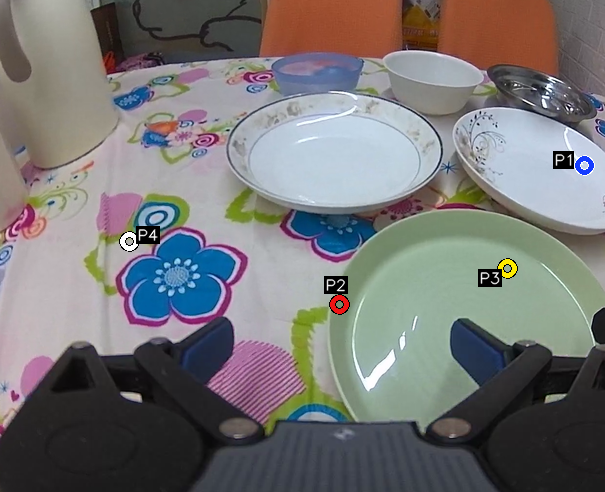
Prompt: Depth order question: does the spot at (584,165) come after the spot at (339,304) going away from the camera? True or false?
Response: true

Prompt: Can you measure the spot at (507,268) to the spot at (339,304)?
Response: around 12.2 cm

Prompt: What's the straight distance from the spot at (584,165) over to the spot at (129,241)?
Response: around 42.0 cm

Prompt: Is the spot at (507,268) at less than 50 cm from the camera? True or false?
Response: true

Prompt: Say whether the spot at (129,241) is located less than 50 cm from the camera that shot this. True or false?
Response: true

